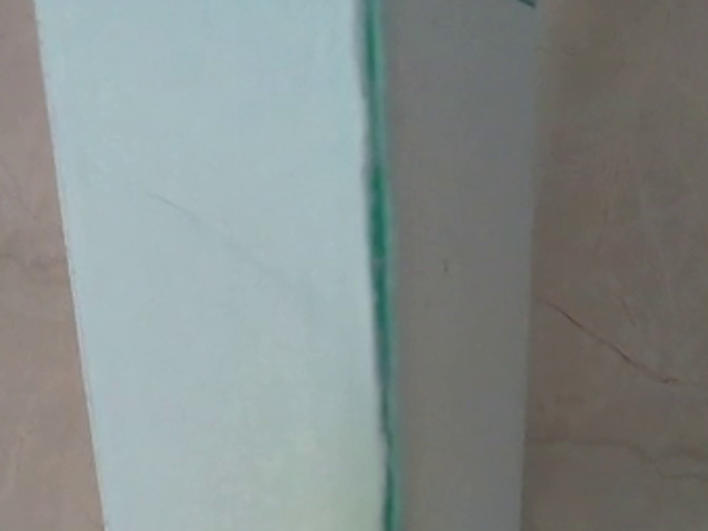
[request] The surface at (x=238, y=103) closer than 21 centimeters to the lens?
[reply] Yes
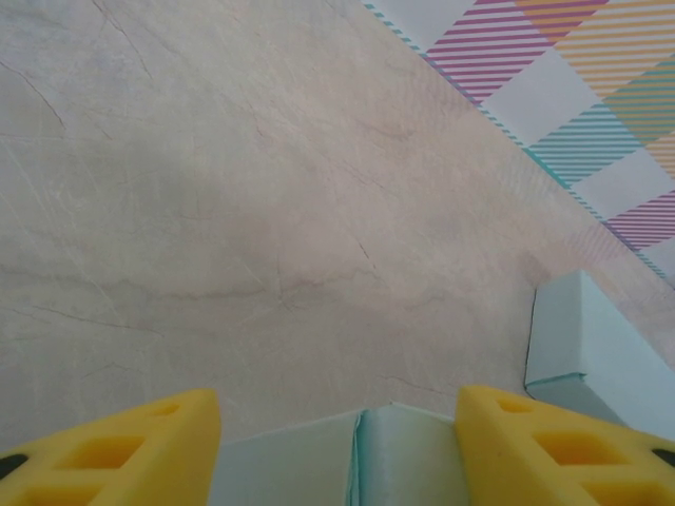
[request] The surface at (x=341, y=381) closer than 13 centimeters to the lens?
[reply] No
